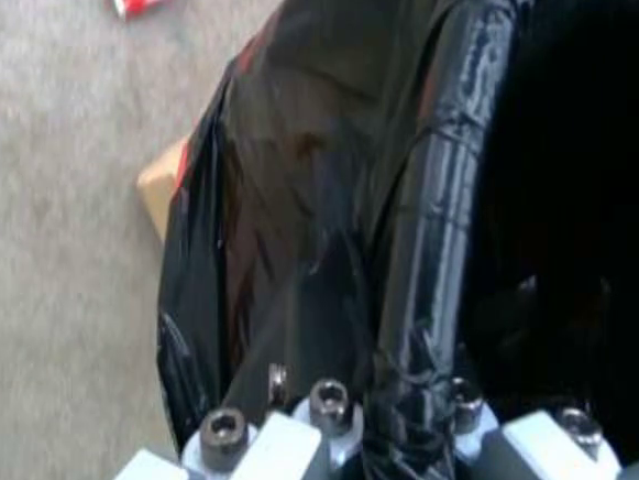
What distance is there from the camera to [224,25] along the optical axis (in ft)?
2.11

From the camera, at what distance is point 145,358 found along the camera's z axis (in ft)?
1.52

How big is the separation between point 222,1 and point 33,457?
0.44 metres

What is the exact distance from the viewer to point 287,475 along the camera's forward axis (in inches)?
2.97

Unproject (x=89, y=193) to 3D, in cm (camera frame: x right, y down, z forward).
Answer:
(-20.9, -3.2, 48.7)

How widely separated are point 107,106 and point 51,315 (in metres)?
0.17

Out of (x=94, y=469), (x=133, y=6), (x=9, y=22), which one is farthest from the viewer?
(x=133, y=6)

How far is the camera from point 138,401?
447 millimetres

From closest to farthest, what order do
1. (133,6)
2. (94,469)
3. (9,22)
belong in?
(94,469) → (9,22) → (133,6)

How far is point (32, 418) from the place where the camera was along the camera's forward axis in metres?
0.40

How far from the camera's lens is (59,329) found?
43.4 cm

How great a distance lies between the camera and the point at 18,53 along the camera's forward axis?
1.631 feet

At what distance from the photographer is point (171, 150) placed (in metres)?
0.50

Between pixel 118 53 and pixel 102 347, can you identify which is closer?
pixel 102 347

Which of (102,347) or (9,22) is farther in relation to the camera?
(9,22)

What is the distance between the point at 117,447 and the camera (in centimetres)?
42.6

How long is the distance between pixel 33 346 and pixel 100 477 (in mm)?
94

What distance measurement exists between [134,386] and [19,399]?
0.09 metres

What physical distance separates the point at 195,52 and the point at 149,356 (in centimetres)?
27.3

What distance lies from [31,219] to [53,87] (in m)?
0.11

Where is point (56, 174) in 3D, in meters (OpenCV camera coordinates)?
(-0.234, -0.044, 0.477)

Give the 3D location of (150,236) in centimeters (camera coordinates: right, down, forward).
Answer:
(-15.9, -0.3, 50.4)
